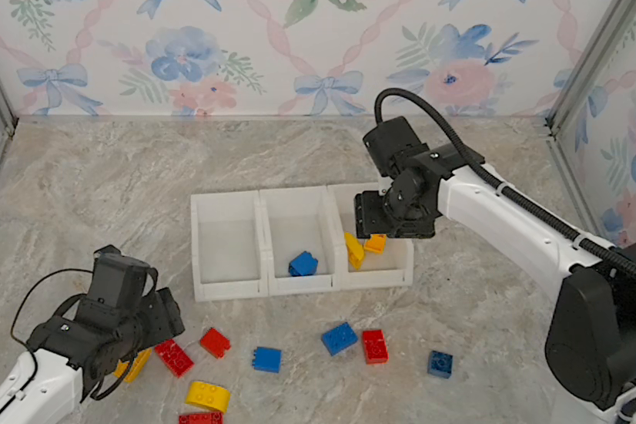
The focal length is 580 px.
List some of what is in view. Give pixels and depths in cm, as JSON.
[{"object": "dark blue lego brick", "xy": [440, 365], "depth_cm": 87.9}, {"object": "yellow lego brick", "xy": [217, 397], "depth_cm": 85.5}, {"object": "blue lego brick", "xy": [264, 359], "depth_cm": 90.8}, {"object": "red lego brick", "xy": [376, 353], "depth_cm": 89.7}, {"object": "small red lego brick", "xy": [215, 342], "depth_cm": 91.8}]
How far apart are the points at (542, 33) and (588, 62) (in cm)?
11.5
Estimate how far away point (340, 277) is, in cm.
94.8
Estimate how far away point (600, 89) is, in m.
1.134
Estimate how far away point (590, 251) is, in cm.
52.3
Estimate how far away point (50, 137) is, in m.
1.209
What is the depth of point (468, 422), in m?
0.847
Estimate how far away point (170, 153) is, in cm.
118.0
